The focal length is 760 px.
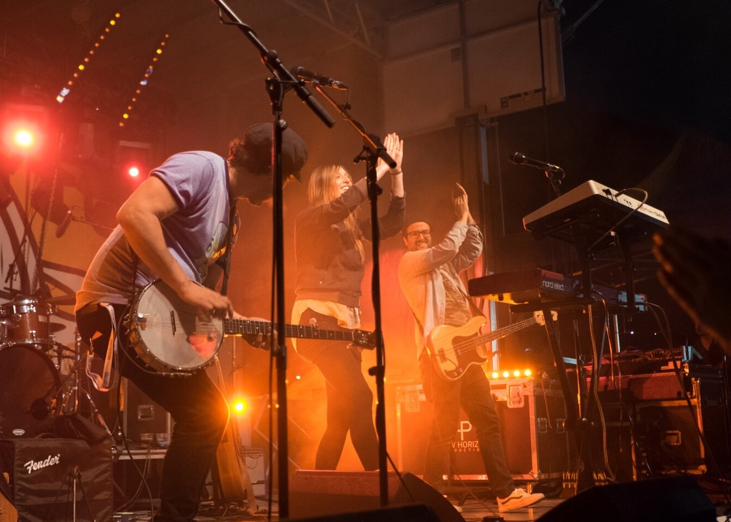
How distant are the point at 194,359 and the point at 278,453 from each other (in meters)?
1.04

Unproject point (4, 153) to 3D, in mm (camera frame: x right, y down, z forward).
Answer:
(-4779, -1426, 9911)

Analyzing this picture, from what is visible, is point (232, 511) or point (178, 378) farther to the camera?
point (232, 511)

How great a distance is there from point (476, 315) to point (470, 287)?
197 centimetres

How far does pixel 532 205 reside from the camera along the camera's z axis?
9680 millimetres

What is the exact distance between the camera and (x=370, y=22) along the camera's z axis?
9.98 metres

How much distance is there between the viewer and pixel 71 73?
1039 centimetres

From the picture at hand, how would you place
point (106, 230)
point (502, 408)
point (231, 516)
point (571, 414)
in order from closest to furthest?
point (571, 414) < point (231, 516) < point (502, 408) < point (106, 230)

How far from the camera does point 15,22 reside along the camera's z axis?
10065 mm

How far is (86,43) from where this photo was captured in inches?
408

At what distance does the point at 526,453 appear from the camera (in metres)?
7.10

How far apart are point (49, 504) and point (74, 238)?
6141 mm

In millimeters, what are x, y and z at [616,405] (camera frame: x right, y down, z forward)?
(2177, 1257, 6678)

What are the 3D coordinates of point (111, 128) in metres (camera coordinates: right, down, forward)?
(-3.72, -1.95, 11.04)

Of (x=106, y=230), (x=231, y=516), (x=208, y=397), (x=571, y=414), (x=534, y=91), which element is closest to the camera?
(x=208, y=397)

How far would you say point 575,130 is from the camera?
33.0 feet

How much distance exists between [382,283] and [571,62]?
149 inches

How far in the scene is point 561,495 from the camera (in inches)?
271

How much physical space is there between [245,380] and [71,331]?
116 inches

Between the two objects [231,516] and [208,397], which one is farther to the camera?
[231,516]

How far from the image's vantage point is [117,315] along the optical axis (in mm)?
3194

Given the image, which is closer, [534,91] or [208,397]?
[208,397]

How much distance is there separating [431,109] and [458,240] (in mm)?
3066
